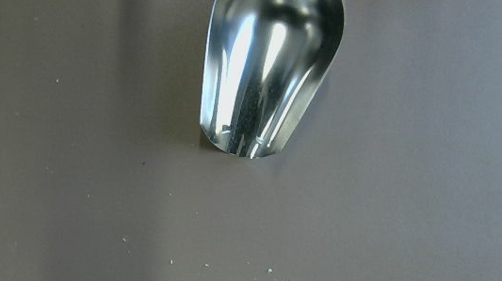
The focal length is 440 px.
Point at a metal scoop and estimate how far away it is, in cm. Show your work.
Location: (276, 20)
Endpoints: (206, 55), (327, 68)
Size in pixels = √((327 - 206)² + (68 - 55)²) = 122 px
Actual size ≈ 9.0 cm
Distance from the camera = focal length · actual size / size in pixels = 440 · 9.0 / 122 = 32.5 cm
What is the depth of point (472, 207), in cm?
35.4
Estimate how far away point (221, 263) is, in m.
0.356
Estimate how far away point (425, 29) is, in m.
0.352
